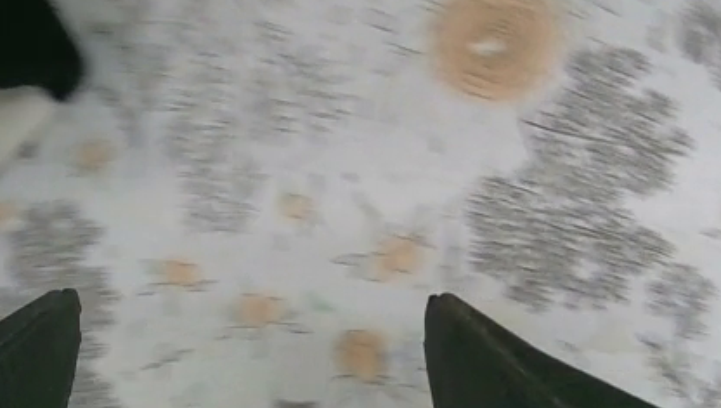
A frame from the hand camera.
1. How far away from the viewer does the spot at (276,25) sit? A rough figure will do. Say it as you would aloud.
Twenty-seven centimetres
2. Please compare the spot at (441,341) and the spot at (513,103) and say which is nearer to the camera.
The spot at (441,341)
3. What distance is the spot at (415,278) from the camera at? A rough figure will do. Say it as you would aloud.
Twenty-six centimetres
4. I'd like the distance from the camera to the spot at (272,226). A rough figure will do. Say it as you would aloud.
Twenty-seven centimetres
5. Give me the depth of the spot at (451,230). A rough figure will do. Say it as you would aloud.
Twenty-six centimetres
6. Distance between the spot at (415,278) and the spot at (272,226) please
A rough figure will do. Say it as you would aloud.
Six centimetres
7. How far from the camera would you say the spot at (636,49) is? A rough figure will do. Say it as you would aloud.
Twenty-four centimetres
